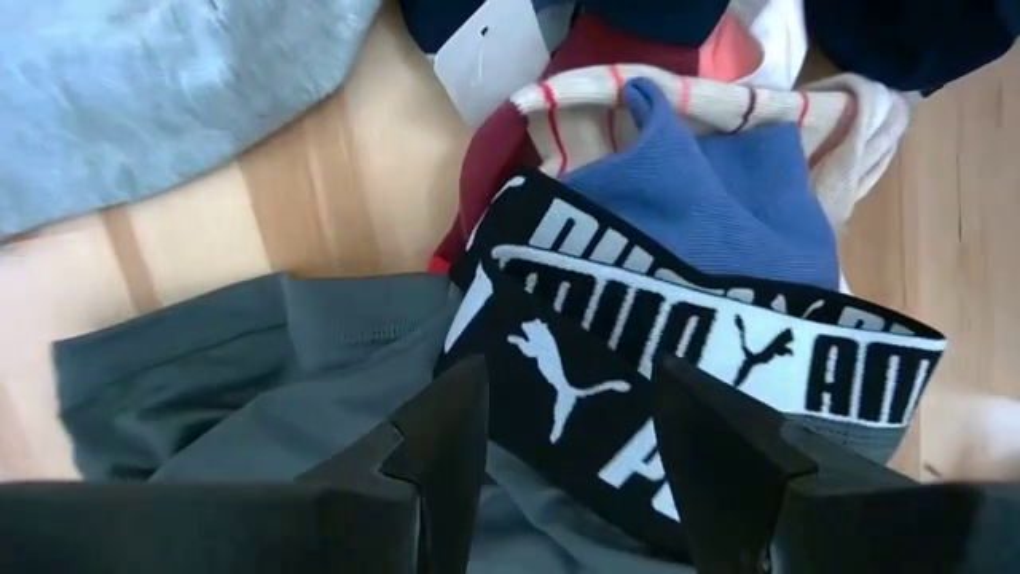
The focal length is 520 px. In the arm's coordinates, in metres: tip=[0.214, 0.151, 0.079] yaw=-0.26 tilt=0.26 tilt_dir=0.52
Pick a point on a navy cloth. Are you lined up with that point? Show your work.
Navy cloth: at (710, 192)
Spot straight below the gripper: (550, 355)
Offset right in the image ≈ 0.050 m
Offset up in the image ≈ 0.039 m
Image right, in the arm's axes = (cos(yaw), sin(yaw)) = (cos(-0.26), sin(-0.26)) = (0.966, -0.257)
Image up, in the arm's axes = (-sin(yaw), cos(yaw)) = (0.257, 0.966)
Move = offset right × image right + offset up × image up = 0.050 × (0.966, -0.257) + 0.039 × (0.257, 0.966) = (0.058, 0.025) m
Target = tip + move = (0.214, 0.151) + (0.058, 0.025) = (0.272, 0.176) m
Distance to move = √(0.058² + 0.025²) = 0.063 m
Lined up (within 0.02 m)? 0.063 ≥ 0.02, so no
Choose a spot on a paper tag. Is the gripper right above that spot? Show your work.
Paper tag: at (494, 55)
Spot straight below the gripper: (550, 355)
Offset right in the image ≈ -0.007 m
Offset up in the image ≈ 0.079 m
Image right, in the arm's axes = (cos(yaw), sin(yaw)) = (cos(-0.26), sin(-0.26)) = (0.966, -0.257)
Image up, in the arm's axes = (-sin(yaw), cos(yaw)) = (0.257, 0.966)
Move = offset right × image right + offset up × image up = -0.007 × (0.966, -0.257) + 0.079 × (0.257, 0.966) = (0.014, 0.078) m
Target = tip + move = (0.214, 0.151) + (0.014, 0.078) = (0.228, 0.229) m
Distance to move = √(0.014² + 0.078²) = 0.079 m
Lined up (within 0.02 m)? 0.079 ≥ 0.02, so no
